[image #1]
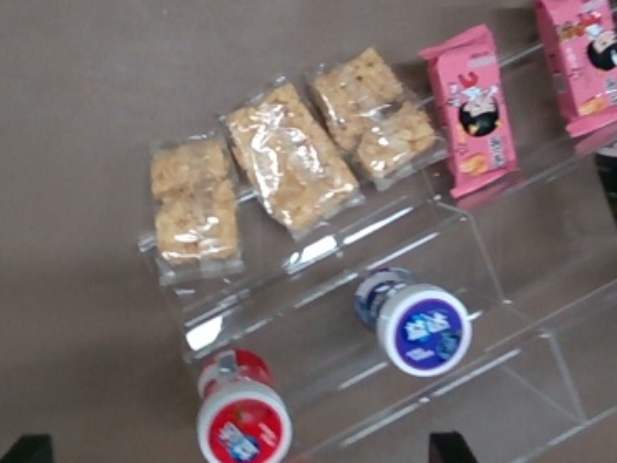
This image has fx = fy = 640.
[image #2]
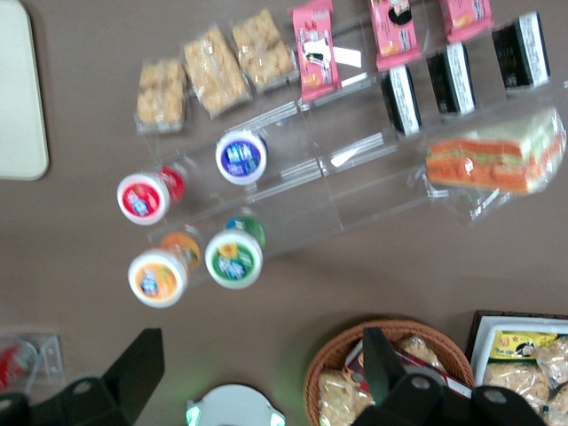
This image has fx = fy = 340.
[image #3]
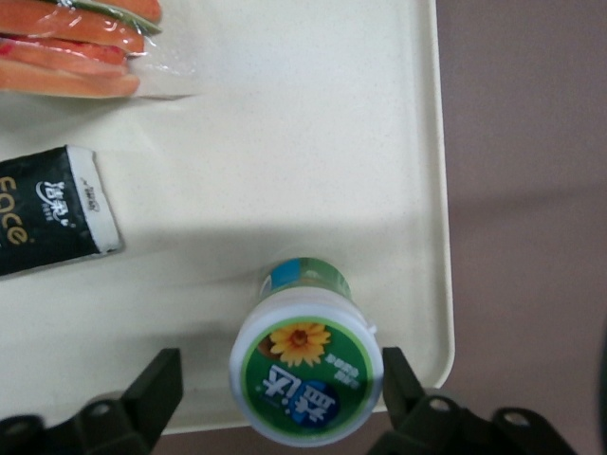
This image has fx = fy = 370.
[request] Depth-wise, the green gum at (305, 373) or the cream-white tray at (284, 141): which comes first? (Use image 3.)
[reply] the green gum
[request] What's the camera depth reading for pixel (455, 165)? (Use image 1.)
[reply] around 0.499 metres
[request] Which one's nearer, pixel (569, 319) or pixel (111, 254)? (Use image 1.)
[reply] pixel (111, 254)
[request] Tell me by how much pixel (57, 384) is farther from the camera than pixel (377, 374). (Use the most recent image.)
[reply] around 0.088 metres
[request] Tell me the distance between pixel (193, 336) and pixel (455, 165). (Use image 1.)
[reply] around 0.257 metres
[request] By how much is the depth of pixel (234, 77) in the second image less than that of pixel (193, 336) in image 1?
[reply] 0.071 metres
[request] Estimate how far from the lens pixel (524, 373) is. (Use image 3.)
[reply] around 0.220 metres
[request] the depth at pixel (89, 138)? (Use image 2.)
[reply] around 0.544 metres
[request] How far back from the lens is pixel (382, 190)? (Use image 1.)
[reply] around 0.501 metres
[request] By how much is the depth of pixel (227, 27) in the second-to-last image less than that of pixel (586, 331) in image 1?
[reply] 0.107 metres
